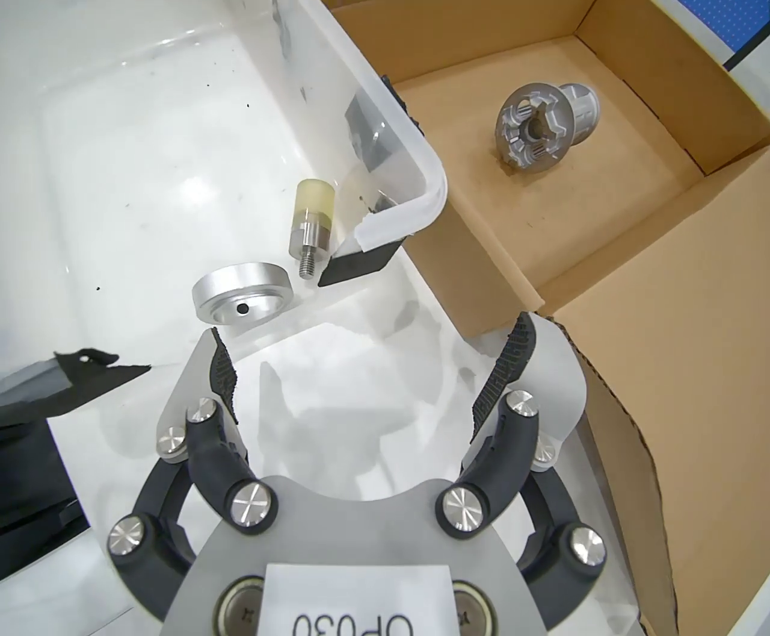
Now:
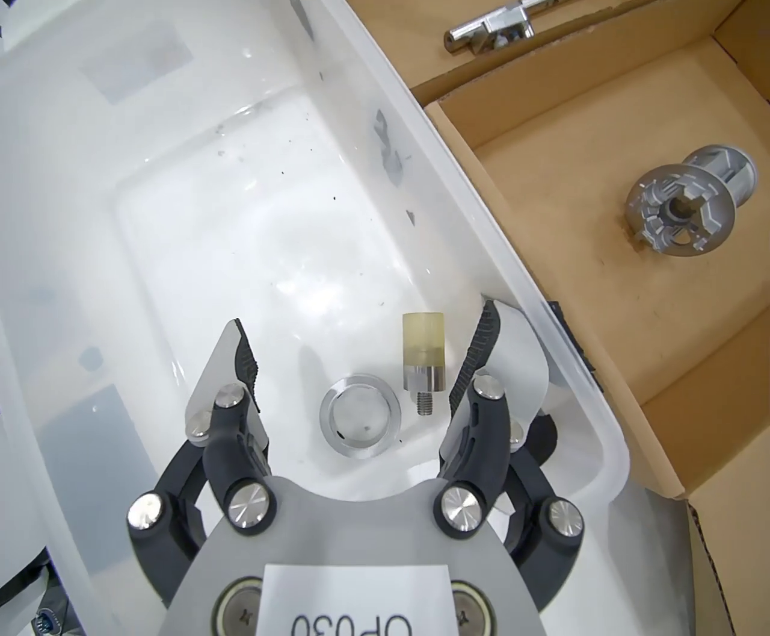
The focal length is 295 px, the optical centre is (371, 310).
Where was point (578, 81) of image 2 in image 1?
[459, 47]
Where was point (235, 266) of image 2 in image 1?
[142, 158]
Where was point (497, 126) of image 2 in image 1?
[394, 70]
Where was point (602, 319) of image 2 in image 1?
[481, 222]
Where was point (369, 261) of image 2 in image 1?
[275, 161]
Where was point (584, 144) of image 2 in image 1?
[467, 98]
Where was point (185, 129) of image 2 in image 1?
[120, 51]
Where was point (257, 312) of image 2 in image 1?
[157, 197]
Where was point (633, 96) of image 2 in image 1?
[509, 72]
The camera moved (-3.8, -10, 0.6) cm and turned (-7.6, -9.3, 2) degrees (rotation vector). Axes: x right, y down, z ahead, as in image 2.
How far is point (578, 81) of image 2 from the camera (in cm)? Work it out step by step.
Same point in image 1: (459, 47)
Lens distortion: too large to triangulate
Estimated depth ≈ 18.1 cm
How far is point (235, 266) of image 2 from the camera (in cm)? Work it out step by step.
Same point in image 1: (142, 158)
Lens distortion: small
Without the rotation = (142, 158) rotated by (7.6, 9.3, -2) degrees = (192, 132)
Parallax in y = 132 - 266 = -134 px
Pixels from centre = 132 - 310 = -178 px
Depth = (focal length * move down - pixels from centre * move ahead) / parallax = (295 * (-10) - (-178) * 0.6) / (-134) = (-2950 - (-106.8)) / (-134) = -2843.2 / (-134) = 21.2 cm
